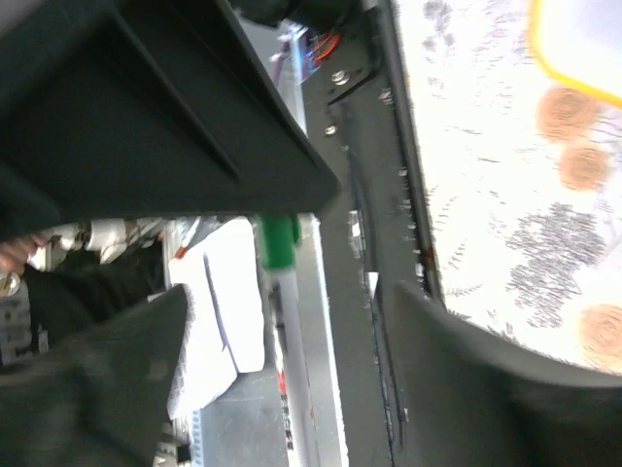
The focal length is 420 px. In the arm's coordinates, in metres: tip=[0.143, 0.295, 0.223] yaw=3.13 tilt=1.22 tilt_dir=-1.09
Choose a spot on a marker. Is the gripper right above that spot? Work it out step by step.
Marker: at (279, 244)
Spot straight below the gripper: (547, 283)
Offset right in the image ≈ 0.015 m (measured in the arm's xy plane; from this camera angle, the point appears left of the landing spot)
Offset up in the image ≈ 0.015 m
Image right, in the arm's axes = (cos(yaw), sin(yaw)) = (cos(3.13), sin(3.13)) = (-1.000, 0.012)
Image up, in the arm's axes = (-sin(yaw), cos(yaw)) = (-0.012, -1.000)
Move = offset right × image right + offset up × image up = 0.015 × (-1.000, 0.012) + 0.015 × (-0.012, -1.000) = (-0.015, -0.015) m
Goal = tip + move = (0.143, 0.295) + (-0.015, -0.015) = (0.128, 0.280) m
Distance to move = √((-0.015)² + (-0.015)²) = 0.021 m
Lined up (within 0.02 m)? 0.021 ≥ 0.02, so no
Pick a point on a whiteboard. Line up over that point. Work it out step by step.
Whiteboard: at (615, 44)
Spot straight below the gripper: (547, 283)
Offset right in the image ≈ 0.050 m
Offset up in the image ≈ 0.144 m
Image right, in the arm's axes = (cos(yaw), sin(yaw)) = (cos(3.13), sin(3.13)) = (-1.000, 0.012)
Image up, in the arm's axes = (-sin(yaw), cos(yaw)) = (-0.012, -1.000)
Move = offset right × image right + offset up × image up = 0.050 × (-1.000, 0.012) + 0.144 × (-0.012, -1.000) = (-0.052, -0.143) m
Goal = tip + move = (0.143, 0.295) + (-0.052, -0.143) = (0.091, 0.152) m
Distance to move = √((-0.052)² + (-0.143)²) = 0.152 m
Already lined up (within 0.02 m)? 0.152 ≥ 0.02, so no
